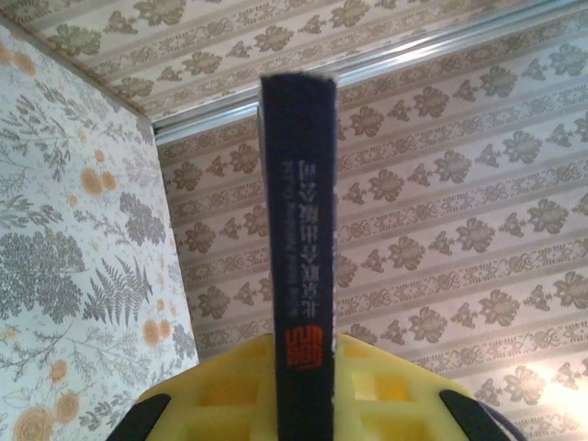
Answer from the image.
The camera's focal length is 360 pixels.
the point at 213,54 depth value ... 62.3 centimetres.
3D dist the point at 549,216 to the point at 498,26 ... 38.9 centimetres.
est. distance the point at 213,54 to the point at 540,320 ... 76.0 centimetres.
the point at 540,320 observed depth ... 65.1 centimetres.
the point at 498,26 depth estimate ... 70.5 centimetres.
